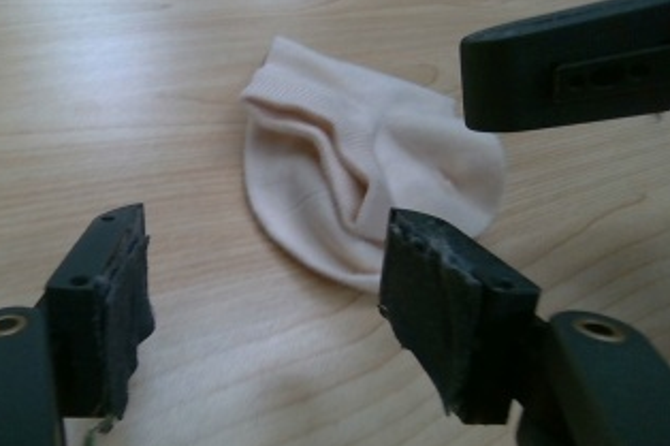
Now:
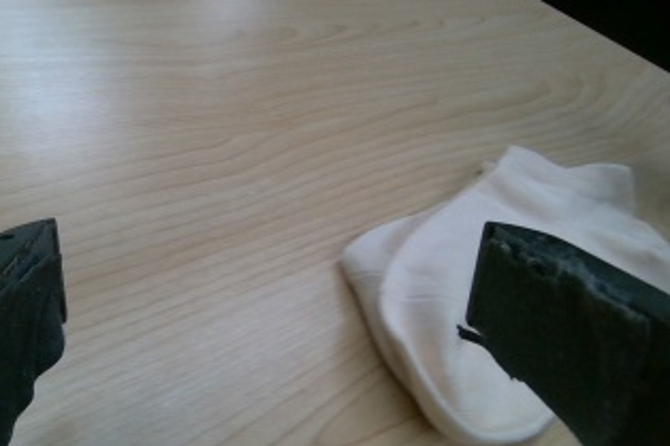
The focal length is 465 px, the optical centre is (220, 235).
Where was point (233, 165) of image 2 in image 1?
[368, 350]
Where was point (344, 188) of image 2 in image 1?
hidden
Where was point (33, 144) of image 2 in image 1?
hidden
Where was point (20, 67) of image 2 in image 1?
[49, 152]
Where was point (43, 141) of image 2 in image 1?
hidden
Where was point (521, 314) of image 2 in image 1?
on the gripper
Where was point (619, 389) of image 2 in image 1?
on the gripper
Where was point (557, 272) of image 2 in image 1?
on the gripper
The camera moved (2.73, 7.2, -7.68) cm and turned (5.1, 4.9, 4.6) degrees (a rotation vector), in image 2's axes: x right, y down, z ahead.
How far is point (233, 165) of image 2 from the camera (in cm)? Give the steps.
Match in image 1: (368, 350)
Lens distortion: small
Without the rotation = (368, 350) rotated by (-5.1, -4.9, -4.6) degrees = (339, 381)
Disparity in y = 381 - 165 = 216 px
Pixels from centre = 381 - 235 = 146 px
Depth = (focal length · move down - pixels from centre · move ahead) / disparity = (465 · 7.2 - 146 · (-7.68)) / 216 = (3348 - (-1121.28)) / 216 = 4469.28 / 216 = 20.7 cm
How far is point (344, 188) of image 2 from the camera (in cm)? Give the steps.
Match in image 1: hidden, so can't triangulate
Estimated depth ≈ 21.4 cm
